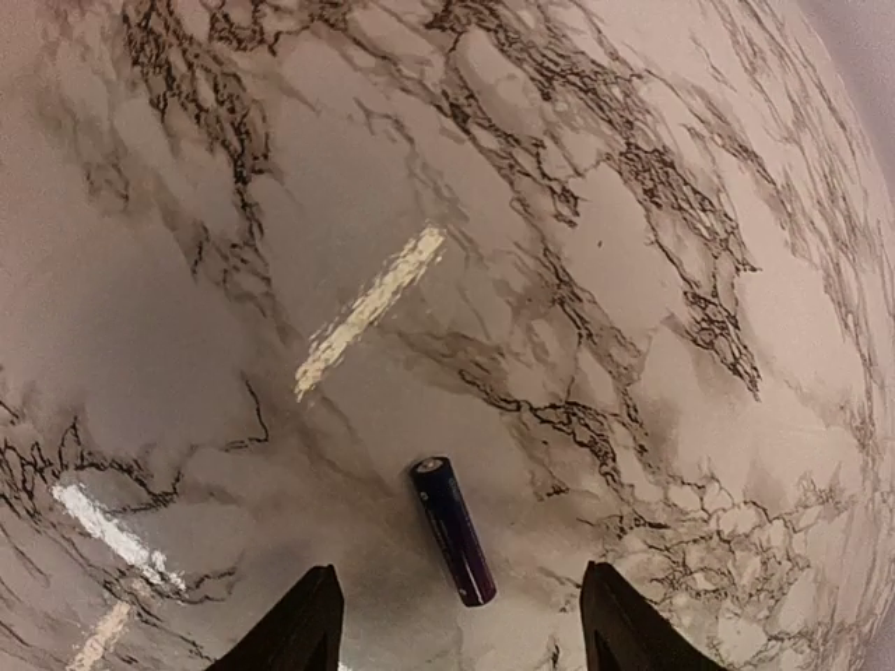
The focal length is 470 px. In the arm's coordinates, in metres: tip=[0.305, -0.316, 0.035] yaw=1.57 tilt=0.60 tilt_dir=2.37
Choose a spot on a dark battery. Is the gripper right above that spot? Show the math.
Dark battery: at (434, 475)
Spot straight below the gripper: (419, 547)
Error right in the picture ≈ 0.003 m
Error up in the picture ≈ 0.021 m
Picture right, in the arm's axes = (cos(yaw), sin(yaw)) = (cos(1.57), sin(1.57)) = (0.001, 1.000)
Picture up, in the arm's axes = (-sin(yaw), cos(yaw)) = (-1.000, 0.001)
Move = error right × picture right + error up × picture up = 0.003 × (0.001, 1.000) + 0.021 × (-1.000, 0.001) = (-0.021, 0.003) m
Target = tip + move = (0.305, -0.316) + (-0.021, 0.003) = (0.284, -0.313) m
Distance to move = √((-0.021)² + 0.003²) = 0.021 m
Lined up (within 0.02 m)? 0.021 ≥ 0.02, so no
